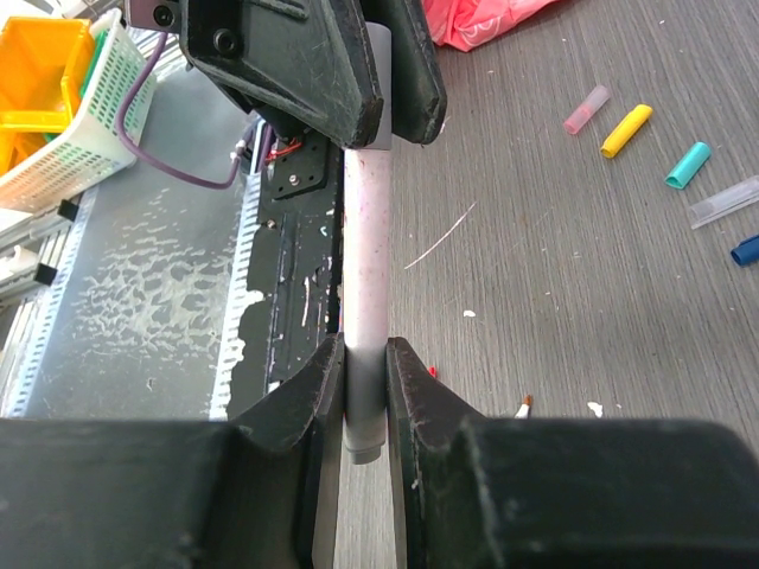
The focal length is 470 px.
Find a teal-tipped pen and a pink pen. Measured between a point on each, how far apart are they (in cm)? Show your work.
Teal-tipped pen: pixel (700, 153), depth ≈ 30.1 cm
Pink pen: pixel (599, 95), depth ≈ 35.6 cm
Offset in the image plane ≈ 7.2 cm
Depth offset = 35.6 - 30.1 = 5.5 cm
Total distance = √(offset in the image plane² + depth offset²) = √(7.2² + 5.5²) = 9.1 cm
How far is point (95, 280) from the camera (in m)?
0.630
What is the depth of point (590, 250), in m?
0.321
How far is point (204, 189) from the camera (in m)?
0.586
